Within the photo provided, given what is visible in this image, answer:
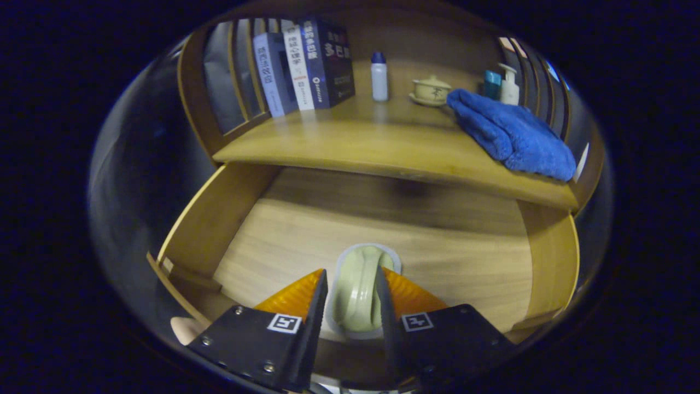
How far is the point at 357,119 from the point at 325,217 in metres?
0.173

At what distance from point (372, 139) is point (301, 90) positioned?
0.217 meters

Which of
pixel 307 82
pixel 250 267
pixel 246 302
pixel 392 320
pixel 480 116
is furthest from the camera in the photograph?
pixel 307 82

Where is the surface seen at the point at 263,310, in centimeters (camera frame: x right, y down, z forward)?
(-5.0, 6.7, 7.3)

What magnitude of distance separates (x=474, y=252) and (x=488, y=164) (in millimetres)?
139

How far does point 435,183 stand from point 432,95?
24.2cm

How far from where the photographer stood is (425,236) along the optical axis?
228 millimetres

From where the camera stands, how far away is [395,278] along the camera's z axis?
12.1 cm

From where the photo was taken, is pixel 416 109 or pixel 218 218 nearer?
pixel 218 218

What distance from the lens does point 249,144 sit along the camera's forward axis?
0.214 metres

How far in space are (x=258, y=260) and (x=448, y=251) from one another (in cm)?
26.3

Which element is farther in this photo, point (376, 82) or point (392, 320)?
point (376, 82)

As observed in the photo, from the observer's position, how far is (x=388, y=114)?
0.810ft

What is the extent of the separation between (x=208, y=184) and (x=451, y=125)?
36.3cm

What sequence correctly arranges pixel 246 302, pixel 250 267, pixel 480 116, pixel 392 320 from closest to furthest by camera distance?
pixel 392 320, pixel 480 116, pixel 246 302, pixel 250 267

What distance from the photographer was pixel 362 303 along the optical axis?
126 millimetres

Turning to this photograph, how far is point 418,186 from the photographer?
0.950 ft

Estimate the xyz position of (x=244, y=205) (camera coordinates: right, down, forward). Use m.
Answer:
(-0.188, 0.002, 0.268)

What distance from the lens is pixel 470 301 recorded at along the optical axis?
0.153m

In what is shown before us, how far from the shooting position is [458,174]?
0.134m

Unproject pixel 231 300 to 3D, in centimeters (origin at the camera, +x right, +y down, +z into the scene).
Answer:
(-16.9, 15.2, 16.6)

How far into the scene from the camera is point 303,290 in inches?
4.07

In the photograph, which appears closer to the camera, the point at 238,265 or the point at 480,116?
the point at 480,116
